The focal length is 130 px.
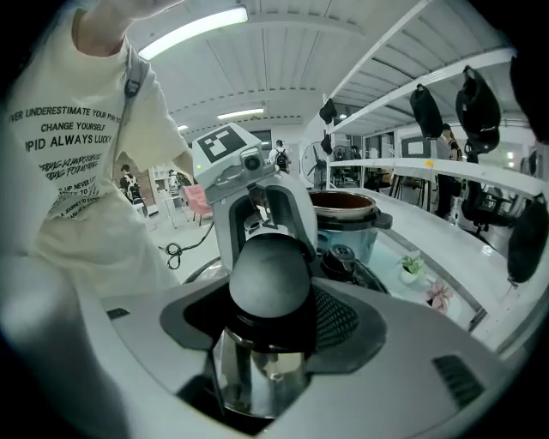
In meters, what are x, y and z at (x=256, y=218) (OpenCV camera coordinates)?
(-0.023, 0.004, 0.199)

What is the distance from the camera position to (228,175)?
154 millimetres

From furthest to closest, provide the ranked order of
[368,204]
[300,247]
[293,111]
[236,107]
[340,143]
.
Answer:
[340,143], [293,111], [236,107], [368,204], [300,247]

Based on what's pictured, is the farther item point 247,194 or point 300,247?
point 247,194

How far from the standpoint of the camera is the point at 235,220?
0.478ft

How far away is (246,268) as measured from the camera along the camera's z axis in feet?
0.28

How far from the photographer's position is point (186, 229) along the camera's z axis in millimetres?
2518

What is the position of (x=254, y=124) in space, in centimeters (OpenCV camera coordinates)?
(-65.6, -341.1, 425.9)

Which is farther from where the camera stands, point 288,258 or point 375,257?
point 375,257

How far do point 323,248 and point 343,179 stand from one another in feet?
17.95

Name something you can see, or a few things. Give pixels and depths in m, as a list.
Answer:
- cooker (343,210): 0.236 m

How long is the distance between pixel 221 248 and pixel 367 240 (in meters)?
0.28

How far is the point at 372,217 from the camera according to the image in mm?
235

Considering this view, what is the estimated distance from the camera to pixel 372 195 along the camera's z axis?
49.71 inches

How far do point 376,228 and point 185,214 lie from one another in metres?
4.25

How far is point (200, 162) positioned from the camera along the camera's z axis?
14.3 centimetres

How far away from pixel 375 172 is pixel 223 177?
8.820 feet

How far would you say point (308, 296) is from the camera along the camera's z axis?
0.233 feet
